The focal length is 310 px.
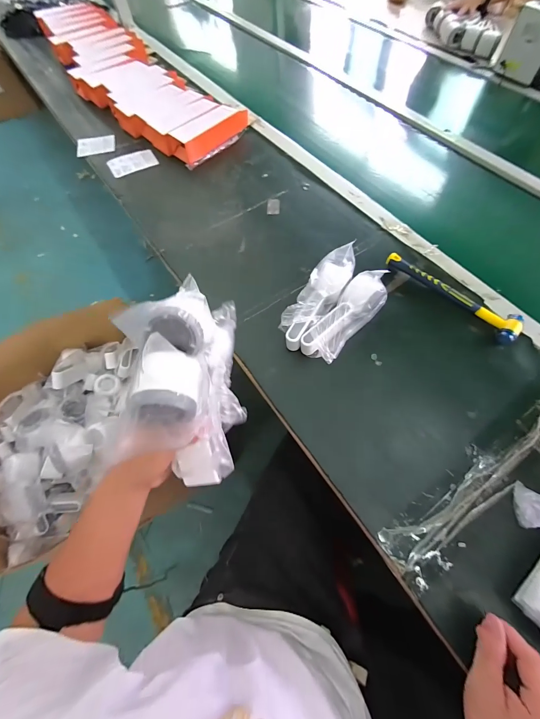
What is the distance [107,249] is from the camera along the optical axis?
1.723m

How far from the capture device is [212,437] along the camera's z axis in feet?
1.066

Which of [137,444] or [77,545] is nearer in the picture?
[137,444]

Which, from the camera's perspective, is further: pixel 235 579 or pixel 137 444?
pixel 235 579

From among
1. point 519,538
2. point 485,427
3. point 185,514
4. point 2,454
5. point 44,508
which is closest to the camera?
point 519,538

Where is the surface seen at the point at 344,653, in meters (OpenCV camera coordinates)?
(0.110, 0.420, 0.473)

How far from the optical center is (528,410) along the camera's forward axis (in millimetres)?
447

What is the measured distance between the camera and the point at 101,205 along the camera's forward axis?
1716 mm

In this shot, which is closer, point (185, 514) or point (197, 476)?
point (197, 476)

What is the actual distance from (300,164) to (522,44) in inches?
28.51

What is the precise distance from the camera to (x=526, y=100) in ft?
2.641

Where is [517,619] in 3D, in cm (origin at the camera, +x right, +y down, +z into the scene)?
(27.5, 28.5, 35.3)

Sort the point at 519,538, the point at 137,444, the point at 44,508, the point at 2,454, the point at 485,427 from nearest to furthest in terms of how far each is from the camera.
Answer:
the point at 137,444 → the point at 519,538 → the point at 485,427 → the point at 44,508 → the point at 2,454

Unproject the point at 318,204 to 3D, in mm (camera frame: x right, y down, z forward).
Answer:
(106, -341, 642)

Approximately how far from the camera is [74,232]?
1728 mm

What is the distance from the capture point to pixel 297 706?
329mm

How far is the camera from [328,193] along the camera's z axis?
2.168 feet

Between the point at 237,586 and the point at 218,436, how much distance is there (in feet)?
1.141

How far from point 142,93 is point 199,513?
128.0cm

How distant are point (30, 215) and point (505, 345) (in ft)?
7.852

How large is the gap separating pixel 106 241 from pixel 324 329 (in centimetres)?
171.2

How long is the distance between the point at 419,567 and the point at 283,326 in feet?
1.181

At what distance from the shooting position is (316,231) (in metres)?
0.612
